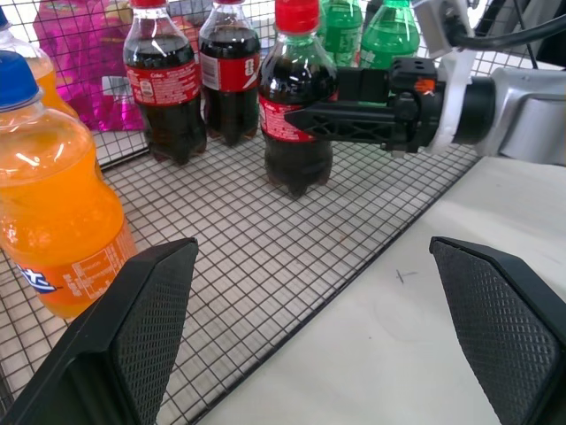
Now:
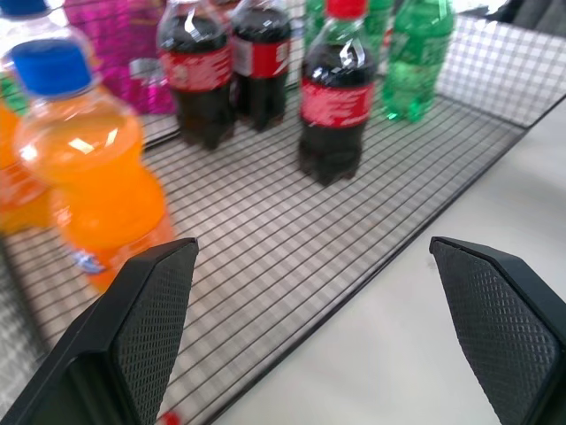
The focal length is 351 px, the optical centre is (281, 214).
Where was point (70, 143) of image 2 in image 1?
[15, 156]
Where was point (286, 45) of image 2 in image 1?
[254, 60]
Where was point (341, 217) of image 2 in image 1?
[315, 227]
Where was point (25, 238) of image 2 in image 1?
out of view
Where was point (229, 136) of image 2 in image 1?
[200, 152]
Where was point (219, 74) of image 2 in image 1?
[186, 89]
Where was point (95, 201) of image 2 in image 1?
[45, 216]
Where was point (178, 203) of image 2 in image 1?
[147, 218]
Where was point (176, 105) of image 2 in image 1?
[145, 121]
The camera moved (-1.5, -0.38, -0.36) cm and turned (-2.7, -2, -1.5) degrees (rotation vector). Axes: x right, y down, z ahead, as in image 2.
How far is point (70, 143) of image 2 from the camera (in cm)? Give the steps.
Same point in image 1: (15, 156)
Lens distortion: small
With the camera's turn undone = (15, 156) rotated by (2.7, 2, 1.5) degrees = (33, 134)
Disparity in x = 33 − 70 = -37 px
Pixels from centre = 33 − 281 = -248 px
Depth = (focal length × move right − pixels from centre × move ahead) / disparity = (351 × (-1.5) − (-248) × (-0.36)) / (-37) = (-526.5 − 89.28) / (-37) = -615.78 / (-37) = 16.6 cm
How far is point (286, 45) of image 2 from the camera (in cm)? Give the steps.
Same point in image 1: (254, 60)
Lens distortion: small
With the camera's turn undone = (254, 60) rotated by (2.7, 2, 1.5) degrees = (270, 40)
Disparity in x = 270 − 286 = -16 px
Pixels from centre = 270 − 281 = -11 px
Depth = (focal length × move right − pixels from centre × move ahead) / disparity = (351 × (-1.5) − (-11) × (-0.36)) / (-16) = (-526.5 − 3.96) / (-16) = -530.46 / (-16) = 33.2 cm
